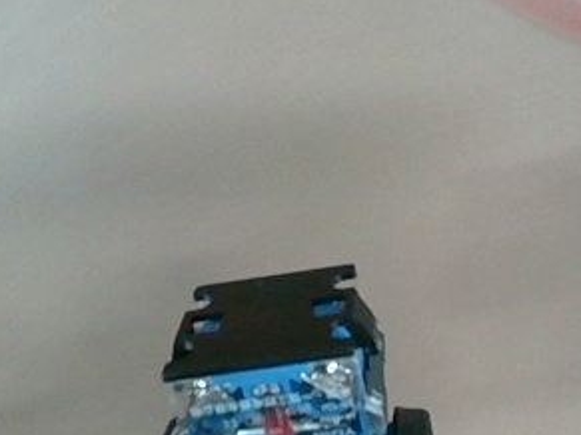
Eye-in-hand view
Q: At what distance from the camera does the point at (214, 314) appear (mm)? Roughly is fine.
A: about 148 mm
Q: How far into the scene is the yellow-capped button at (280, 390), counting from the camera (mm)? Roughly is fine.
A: about 131 mm
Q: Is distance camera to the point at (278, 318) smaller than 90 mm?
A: no
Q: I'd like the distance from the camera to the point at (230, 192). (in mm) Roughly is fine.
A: about 252 mm
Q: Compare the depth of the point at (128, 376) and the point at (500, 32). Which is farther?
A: the point at (128, 376)
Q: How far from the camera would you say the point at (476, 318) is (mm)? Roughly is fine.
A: about 251 mm
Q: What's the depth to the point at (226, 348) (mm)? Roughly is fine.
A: about 137 mm
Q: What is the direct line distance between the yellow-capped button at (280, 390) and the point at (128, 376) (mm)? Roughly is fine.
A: about 160 mm
